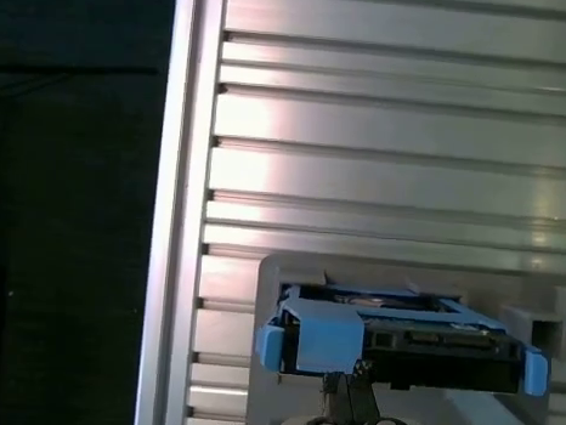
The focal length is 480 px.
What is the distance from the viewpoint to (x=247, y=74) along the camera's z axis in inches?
14.02

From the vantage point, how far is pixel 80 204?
3.911ft

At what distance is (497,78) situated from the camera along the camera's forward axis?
1.128 ft

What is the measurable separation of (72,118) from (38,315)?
48.1cm

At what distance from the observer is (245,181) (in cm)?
35.5

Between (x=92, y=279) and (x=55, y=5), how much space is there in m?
0.689

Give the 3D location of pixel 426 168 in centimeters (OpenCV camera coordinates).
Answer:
(10.6, -3.3, 34.7)

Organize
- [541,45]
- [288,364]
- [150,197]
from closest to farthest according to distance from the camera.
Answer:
[288,364] < [541,45] < [150,197]

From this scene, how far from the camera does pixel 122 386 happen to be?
1.185m

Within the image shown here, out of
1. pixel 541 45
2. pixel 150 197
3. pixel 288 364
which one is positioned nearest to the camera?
pixel 288 364

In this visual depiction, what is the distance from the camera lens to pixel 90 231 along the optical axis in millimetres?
1189

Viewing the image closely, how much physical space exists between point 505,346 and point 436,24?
0.818 ft

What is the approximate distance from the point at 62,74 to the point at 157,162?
0.280m

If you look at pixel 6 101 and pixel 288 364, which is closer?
pixel 288 364

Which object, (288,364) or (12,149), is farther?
(12,149)

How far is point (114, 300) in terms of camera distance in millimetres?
1184

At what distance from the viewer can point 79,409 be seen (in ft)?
3.903

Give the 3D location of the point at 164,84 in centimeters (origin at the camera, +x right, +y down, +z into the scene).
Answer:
(-28.7, -31.3, 118.7)

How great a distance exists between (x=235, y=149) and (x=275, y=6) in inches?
4.37

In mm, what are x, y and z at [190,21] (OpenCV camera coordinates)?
(-68, -142, 358)

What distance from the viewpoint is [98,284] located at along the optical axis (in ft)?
3.893

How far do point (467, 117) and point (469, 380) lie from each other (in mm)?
215
